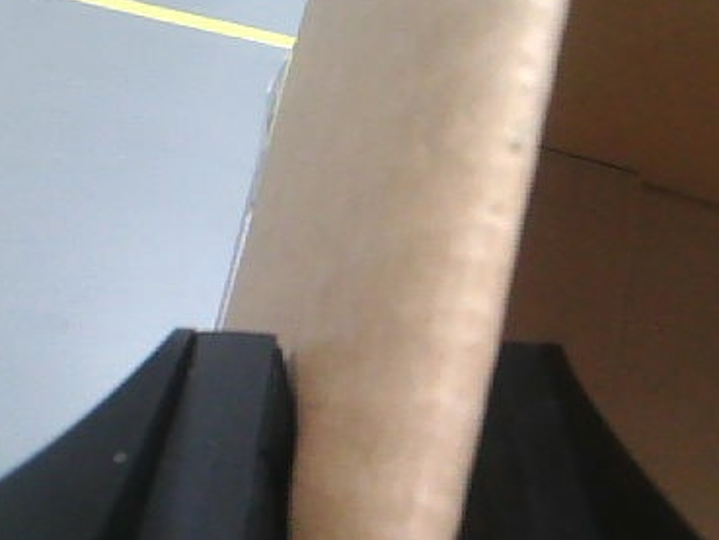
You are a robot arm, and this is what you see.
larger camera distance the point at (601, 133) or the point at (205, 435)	The point at (601, 133)
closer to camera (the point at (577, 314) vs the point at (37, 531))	The point at (37, 531)
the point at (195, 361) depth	109 mm
